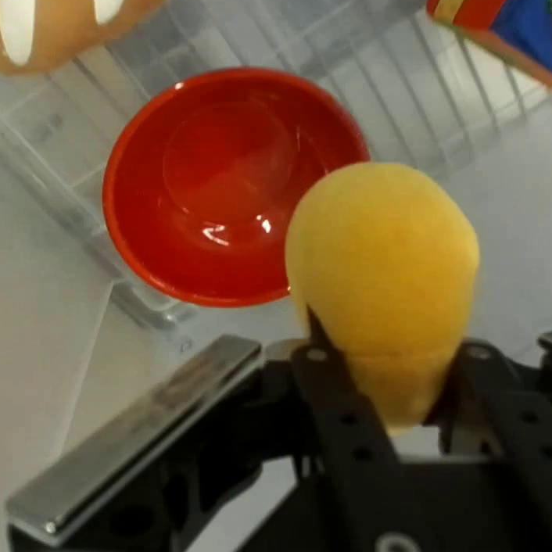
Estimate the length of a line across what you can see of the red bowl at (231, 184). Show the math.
True span ≈ 15.2 cm
Edges: (158, 290), (288, 73)
Span in pixels = √((288 − 158)² + (290 − 73)²) = 253 px
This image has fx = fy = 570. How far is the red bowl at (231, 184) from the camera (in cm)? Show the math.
Distance = focal length × true span / span in pixels = 570 × 15.2 / 253 = 34.2 cm
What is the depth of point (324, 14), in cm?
34.1
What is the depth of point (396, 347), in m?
0.138
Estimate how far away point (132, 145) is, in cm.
32.4
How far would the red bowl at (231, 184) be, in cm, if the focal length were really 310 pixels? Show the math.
Distance = focal length × true span / span in pixels = 310 × 15.2 / 253 = 18.6 cm
